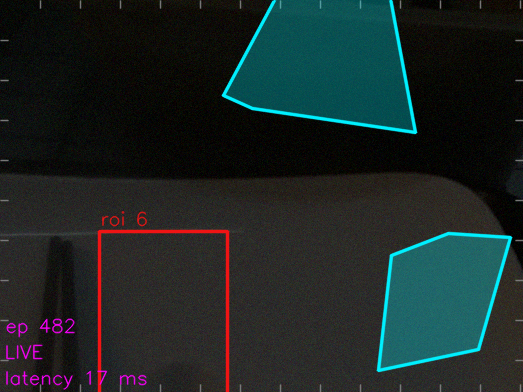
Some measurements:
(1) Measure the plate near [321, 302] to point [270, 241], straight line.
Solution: 3.7 centimeters
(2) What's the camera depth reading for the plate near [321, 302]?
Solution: 34.5 centimeters
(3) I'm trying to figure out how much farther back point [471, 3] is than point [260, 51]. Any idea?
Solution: 20.3 centimeters
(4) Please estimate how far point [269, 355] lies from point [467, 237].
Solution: 9.2 centimeters
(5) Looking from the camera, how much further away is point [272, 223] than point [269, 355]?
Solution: 5.3 centimeters
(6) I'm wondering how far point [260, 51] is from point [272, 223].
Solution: 6.3 centimeters
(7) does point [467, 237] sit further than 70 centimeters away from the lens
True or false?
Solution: false
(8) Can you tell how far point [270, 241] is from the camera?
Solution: 37.2 centimeters
